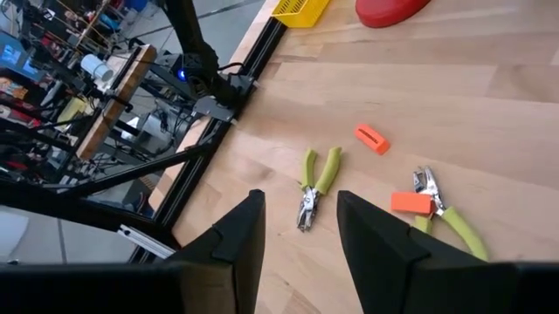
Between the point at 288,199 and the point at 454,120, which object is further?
the point at 288,199

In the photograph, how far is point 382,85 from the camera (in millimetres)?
448

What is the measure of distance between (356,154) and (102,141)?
164.0 centimetres

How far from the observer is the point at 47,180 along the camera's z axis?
5.264ft

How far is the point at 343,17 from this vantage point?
0.586 meters

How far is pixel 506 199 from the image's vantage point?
11.22 inches

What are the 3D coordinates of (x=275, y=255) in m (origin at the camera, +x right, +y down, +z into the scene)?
(-0.004, 0.156, 0.437)

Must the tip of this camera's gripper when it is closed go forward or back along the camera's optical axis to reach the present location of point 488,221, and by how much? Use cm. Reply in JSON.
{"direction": "forward", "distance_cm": 17.7}

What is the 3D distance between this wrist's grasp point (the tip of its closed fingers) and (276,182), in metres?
0.397

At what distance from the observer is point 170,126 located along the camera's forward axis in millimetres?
2509

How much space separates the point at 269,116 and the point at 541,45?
0.427m

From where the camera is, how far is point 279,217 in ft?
1.525

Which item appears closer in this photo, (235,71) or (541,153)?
(541,153)

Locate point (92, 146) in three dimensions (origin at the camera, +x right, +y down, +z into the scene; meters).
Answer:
(-1.045, -0.045, 1.585)

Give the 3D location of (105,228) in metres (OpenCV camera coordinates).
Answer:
(-0.347, 0.149, 0.567)

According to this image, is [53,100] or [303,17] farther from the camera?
[53,100]

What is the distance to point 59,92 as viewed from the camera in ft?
8.719

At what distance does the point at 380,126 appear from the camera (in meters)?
0.418

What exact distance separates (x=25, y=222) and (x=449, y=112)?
20.390ft

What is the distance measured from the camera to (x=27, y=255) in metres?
4.207

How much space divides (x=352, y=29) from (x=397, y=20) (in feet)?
0.313

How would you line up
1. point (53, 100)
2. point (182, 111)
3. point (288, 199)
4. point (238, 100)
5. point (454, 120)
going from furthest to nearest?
point (53, 100), point (182, 111), point (238, 100), point (288, 199), point (454, 120)

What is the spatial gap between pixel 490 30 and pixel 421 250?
0.440 metres

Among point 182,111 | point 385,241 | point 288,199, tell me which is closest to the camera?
point 385,241

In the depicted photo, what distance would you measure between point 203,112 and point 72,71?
60.05 inches

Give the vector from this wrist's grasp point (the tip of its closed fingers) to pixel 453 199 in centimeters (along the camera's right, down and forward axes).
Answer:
(18.6, 3.1, 20.6)

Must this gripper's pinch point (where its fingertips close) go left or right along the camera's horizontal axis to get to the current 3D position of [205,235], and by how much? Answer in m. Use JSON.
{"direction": "left", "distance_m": 0.028}
